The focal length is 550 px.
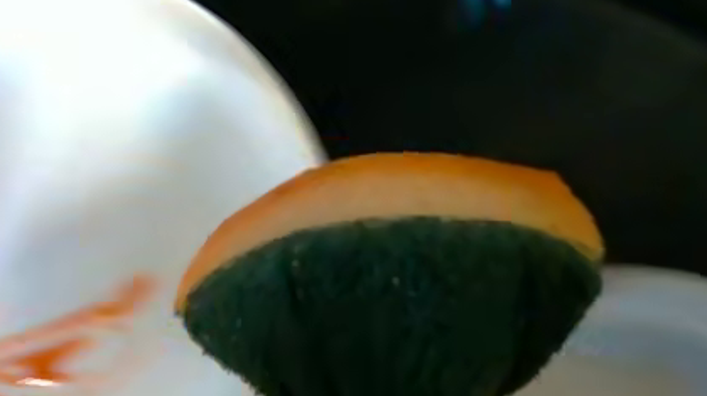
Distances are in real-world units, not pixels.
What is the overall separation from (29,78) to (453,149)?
138 mm

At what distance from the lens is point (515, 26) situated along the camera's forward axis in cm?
20.5

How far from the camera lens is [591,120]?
0.193 meters

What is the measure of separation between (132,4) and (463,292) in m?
0.159

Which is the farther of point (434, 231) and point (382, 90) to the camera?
point (382, 90)

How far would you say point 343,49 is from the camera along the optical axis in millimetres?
210

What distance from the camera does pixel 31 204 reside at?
0.182 meters

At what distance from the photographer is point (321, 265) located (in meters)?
0.067

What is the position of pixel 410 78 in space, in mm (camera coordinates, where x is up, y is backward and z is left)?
(44, -204, -22)

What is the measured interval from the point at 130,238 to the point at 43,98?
51 mm

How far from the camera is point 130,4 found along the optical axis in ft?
0.598

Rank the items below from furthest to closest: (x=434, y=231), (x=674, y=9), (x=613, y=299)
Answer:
(x=674, y=9) > (x=613, y=299) > (x=434, y=231)

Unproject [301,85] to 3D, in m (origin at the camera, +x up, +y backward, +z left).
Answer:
(0.042, -0.208, 0.019)

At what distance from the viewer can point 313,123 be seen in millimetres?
204

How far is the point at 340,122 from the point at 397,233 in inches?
5.55

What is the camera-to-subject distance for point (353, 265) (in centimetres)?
6.7

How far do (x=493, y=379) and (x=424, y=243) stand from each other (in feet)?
0.070

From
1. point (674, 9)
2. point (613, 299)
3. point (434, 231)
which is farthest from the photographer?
point (674, 9)

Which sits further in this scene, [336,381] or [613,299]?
[613,299]

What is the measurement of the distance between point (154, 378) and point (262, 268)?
0.413 feet

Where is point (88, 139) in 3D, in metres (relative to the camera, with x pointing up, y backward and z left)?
(0.019, -0.187, 0.085)

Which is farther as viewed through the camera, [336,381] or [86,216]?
[86,216]

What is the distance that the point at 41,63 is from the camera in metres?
0.182
